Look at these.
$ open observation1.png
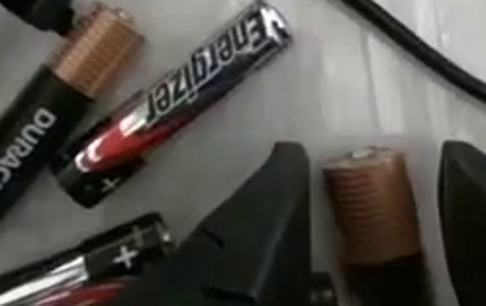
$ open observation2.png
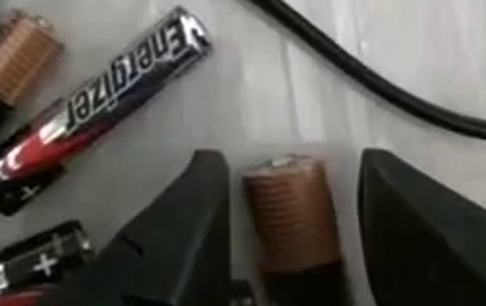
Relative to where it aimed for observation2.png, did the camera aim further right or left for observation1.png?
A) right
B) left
B)
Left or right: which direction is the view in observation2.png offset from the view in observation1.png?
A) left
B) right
B)
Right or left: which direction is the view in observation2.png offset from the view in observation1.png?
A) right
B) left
A)
